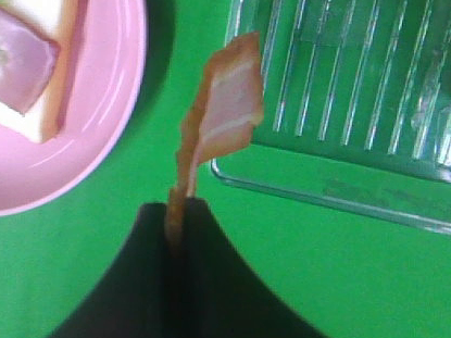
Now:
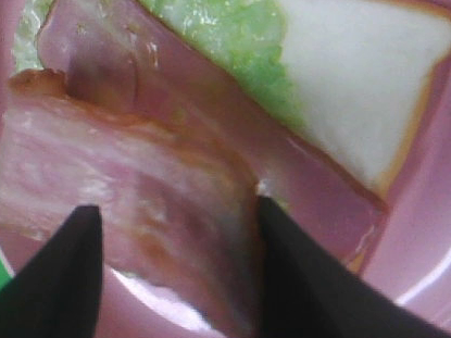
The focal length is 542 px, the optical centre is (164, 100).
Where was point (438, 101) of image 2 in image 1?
out of view
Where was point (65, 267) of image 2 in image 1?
on the gripper
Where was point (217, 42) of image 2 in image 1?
out of view
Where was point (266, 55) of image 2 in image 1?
out of view
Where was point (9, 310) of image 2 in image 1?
on the gripper
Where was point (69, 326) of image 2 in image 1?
on the gripper
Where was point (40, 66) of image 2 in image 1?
out of view
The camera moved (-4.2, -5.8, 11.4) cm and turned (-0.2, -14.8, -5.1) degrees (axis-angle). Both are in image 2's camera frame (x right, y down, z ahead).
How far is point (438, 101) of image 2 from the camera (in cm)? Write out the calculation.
Match in image 1: out of view, so can't triangulate
Depth ≈ 16.1 cm
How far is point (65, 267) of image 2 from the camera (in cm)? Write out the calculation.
Match in image 1: it moves with the camera, so can't triangulate
Depth ≈ 8.9 cm
